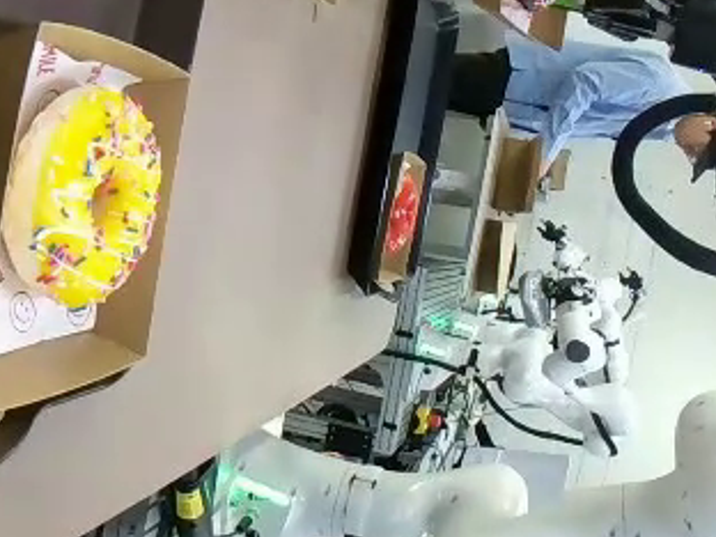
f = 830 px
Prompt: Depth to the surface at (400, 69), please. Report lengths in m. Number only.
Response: 0.867

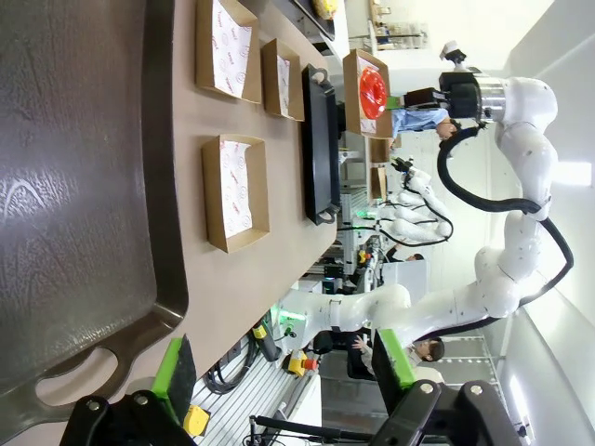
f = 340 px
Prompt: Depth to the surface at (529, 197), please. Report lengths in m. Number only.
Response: 0.526

